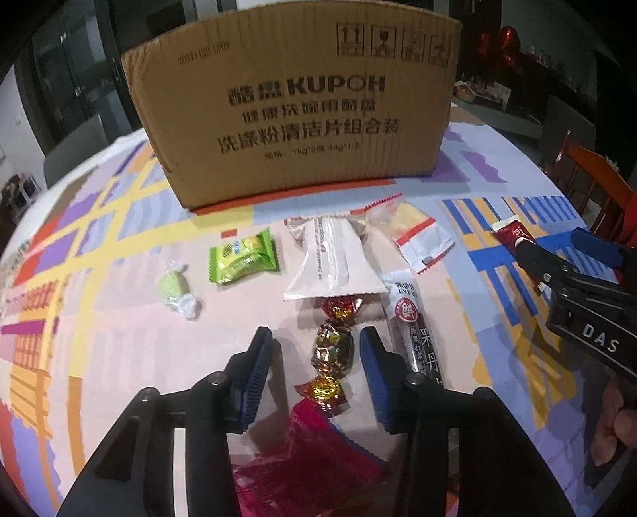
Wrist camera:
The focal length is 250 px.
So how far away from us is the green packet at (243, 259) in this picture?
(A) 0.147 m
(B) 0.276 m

A

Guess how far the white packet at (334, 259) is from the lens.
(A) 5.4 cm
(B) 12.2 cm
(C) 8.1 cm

B

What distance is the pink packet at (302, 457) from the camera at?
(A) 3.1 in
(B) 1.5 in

A

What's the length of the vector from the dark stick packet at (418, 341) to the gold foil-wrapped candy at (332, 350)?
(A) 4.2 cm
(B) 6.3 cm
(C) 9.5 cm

A

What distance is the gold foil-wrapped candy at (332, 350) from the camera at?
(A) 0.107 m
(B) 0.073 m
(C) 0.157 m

A

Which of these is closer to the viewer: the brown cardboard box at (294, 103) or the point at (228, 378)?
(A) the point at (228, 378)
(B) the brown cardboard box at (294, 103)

A

